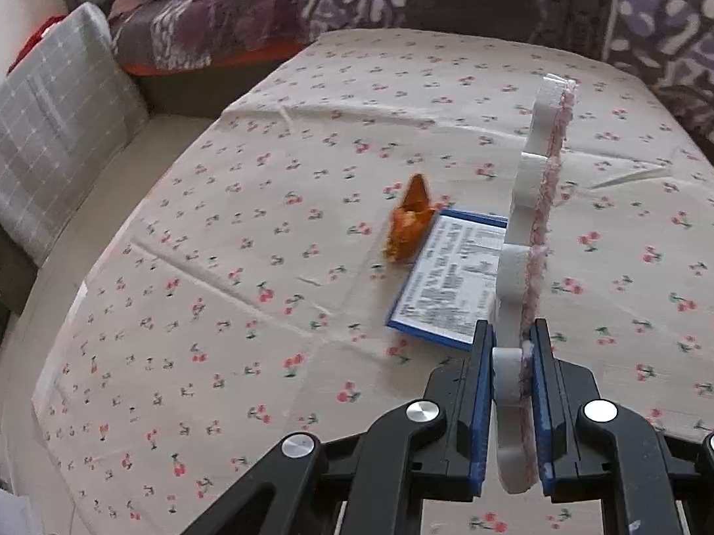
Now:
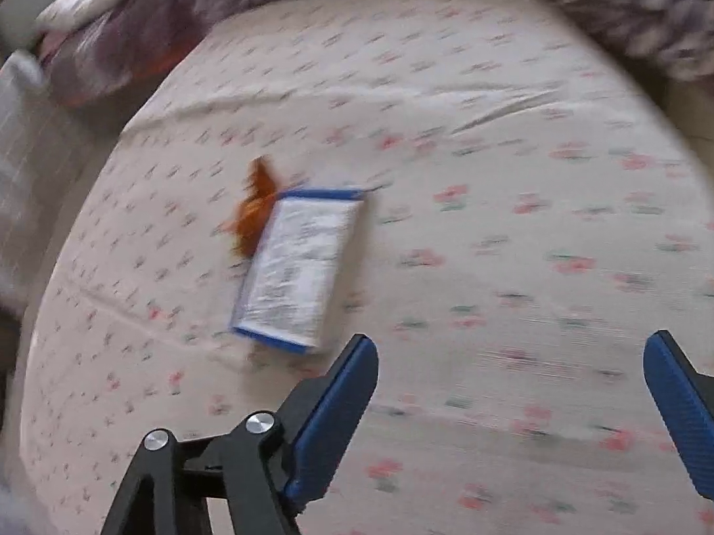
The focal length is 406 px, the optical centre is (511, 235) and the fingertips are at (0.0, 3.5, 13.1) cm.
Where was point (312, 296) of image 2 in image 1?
[482, 304]
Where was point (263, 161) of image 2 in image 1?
[422, 179]
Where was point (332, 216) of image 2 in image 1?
[493, 239]
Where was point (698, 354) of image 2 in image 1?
out of view
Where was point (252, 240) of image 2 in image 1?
[407, 247]
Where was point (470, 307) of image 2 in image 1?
[607, 329]
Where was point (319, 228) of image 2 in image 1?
[481, 247]
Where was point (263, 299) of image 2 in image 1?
[424, 300]
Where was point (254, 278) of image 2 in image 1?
[416, 280]
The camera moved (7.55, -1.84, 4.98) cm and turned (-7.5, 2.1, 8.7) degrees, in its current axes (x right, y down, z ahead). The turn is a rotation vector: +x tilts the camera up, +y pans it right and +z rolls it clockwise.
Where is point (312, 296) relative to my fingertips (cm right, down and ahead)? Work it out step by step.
Match in image 1: (482, 304)
Lens distortion: too large to triangulate
Depth by eye ≈ 18.1 cm
Right of the camera ≈ -9.8 cm
Down from the camera ≈ 3.0 cm
Offset = (right, down, depth) - fingertips = (-9.8, 3.0, 18.1) - (0.0, 3.5, 13.1) = (-9.8, -0.5, 5.0) cm
Between the fingers? no
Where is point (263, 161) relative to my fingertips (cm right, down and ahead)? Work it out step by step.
Match in image 1: (422, 179)
Lens distortion: too large to triangulate
Depth by eye ≈ 21.7 cm
Right of the camera ≈ -15.5 cm
Down from the camera ≈ -4.7 cm
Offset = (right, down, depth) - fingertips = (-15.5, -4.7, 21.7) - (0.0, 3.5, 13.1) = (-15.5, -8.2, 8.6) cm
Between the fingers? no
